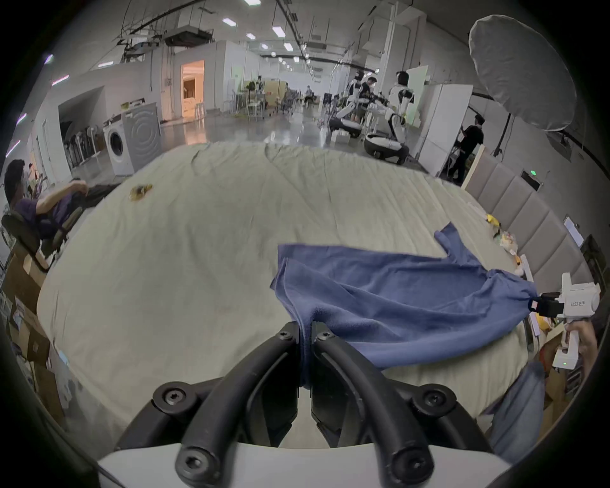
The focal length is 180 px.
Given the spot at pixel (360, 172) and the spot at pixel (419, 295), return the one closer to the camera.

The spot at pixel (419, 295), by the look of it.

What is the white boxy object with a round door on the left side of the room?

It is a front-loading washing machine.

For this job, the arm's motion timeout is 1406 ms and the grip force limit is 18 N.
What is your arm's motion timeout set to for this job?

The arm's motion timeout is set to 1406 ms.

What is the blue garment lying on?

The blue garment is lying on a large surface covered with a pale cloth.

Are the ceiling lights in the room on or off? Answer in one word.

On

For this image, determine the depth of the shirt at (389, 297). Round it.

Maybe 30 cm.

